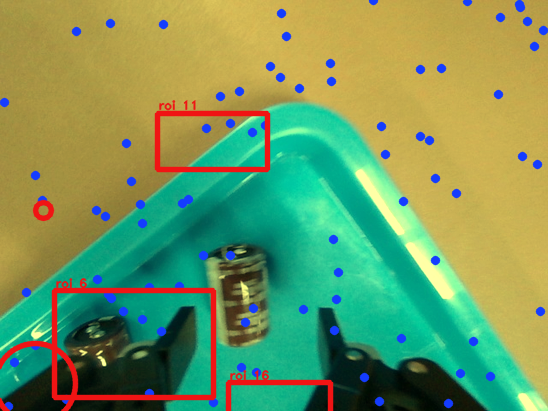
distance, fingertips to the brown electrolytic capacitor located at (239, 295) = 0.8in
